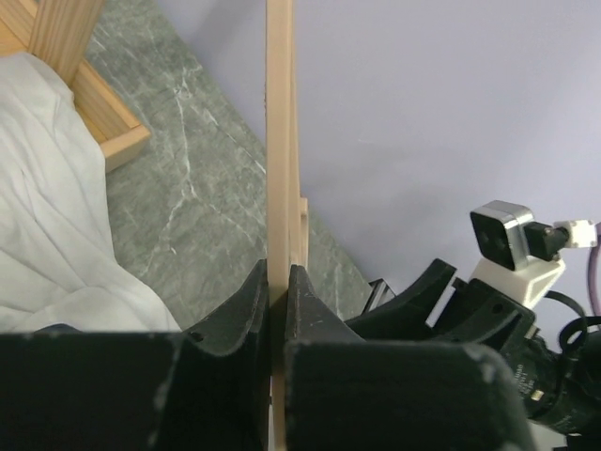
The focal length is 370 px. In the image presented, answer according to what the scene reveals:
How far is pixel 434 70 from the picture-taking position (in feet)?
1.585

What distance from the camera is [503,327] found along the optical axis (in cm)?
21.6

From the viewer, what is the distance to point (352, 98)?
1.798 ft

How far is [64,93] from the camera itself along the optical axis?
0.363 metres

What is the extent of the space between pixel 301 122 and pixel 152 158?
0.250m

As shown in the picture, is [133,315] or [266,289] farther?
[133,315]

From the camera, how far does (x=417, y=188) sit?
0.576 m

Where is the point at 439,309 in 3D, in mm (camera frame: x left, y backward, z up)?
(-115, -302, -67)

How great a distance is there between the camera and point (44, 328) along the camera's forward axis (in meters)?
0.299

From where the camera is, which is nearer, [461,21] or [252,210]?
[461,21]

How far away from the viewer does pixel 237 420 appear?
6.1 cm

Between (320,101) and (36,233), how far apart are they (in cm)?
42.1

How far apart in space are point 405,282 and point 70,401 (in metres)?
0.695

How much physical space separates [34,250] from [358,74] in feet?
1.472

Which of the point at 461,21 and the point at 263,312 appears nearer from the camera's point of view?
the point at 263,312

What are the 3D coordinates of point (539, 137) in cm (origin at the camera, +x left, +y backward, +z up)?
(-31.1, -47.1, 11.7)

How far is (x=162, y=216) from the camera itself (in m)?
0.447
